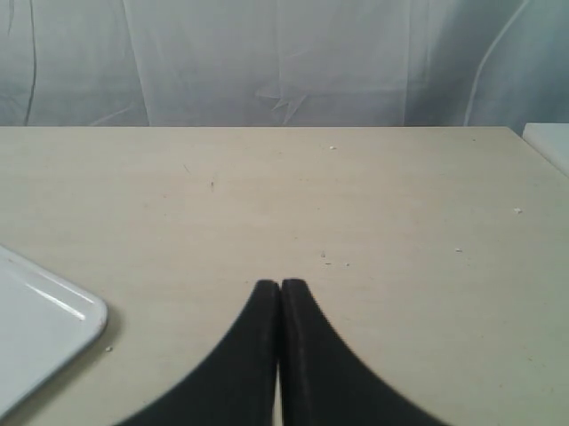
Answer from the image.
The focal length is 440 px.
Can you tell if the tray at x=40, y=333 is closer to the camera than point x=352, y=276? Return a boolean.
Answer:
true
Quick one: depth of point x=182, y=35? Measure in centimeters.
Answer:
around 73 cm
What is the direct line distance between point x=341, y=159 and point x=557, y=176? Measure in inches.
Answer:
around 11 in
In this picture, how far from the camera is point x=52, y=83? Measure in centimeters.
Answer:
around 80 cm
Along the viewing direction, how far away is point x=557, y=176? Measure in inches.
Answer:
around 22 in
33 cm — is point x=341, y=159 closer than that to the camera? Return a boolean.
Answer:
false
